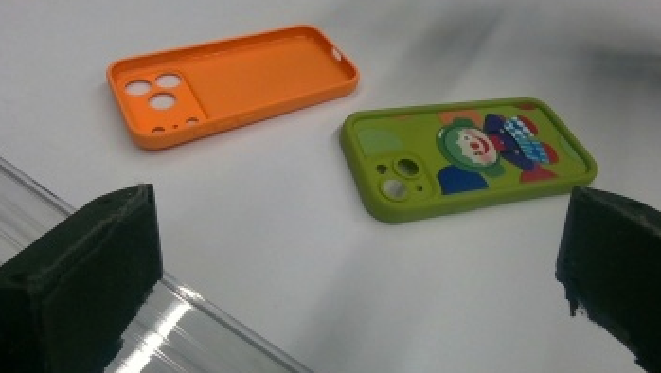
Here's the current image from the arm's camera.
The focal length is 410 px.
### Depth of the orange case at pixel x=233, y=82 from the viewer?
Roughly 27.1 centimeters from the viewpoint.

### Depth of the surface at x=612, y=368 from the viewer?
The depth is 19.4 centimeters.

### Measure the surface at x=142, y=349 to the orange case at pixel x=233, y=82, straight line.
Somewhere around 17.1 centimeters.

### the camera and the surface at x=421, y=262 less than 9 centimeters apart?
No.

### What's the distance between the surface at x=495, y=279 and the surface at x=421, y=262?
About 3.9 centimeters apart.

